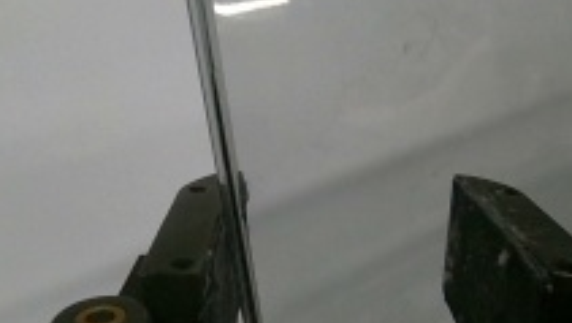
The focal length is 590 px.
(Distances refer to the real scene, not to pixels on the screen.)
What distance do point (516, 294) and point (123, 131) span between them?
0.441ft

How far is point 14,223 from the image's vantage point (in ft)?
0.523

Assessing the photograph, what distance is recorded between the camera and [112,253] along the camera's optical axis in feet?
0.537

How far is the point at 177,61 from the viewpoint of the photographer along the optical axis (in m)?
0.199

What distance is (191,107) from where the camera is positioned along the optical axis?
7.59 inches

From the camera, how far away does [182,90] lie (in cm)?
19.5

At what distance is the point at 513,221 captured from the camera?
0.085 meters

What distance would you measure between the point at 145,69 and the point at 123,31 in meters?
0.016

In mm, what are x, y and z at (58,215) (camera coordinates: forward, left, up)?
(164, 64, -15)

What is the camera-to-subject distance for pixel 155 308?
75 millimetres

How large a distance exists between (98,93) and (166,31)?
0.112 ft

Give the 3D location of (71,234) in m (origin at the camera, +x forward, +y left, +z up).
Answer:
(0.163, 0.060, -0.020)

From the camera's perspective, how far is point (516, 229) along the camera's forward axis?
0.083 m

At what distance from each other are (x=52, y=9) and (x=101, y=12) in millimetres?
15

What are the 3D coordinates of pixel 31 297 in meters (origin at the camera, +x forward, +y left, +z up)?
(0.152, 0.067, -0.036)

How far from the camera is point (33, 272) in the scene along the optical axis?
0.508 ft

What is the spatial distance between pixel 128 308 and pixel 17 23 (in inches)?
5.71

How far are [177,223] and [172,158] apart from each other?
9.6cm
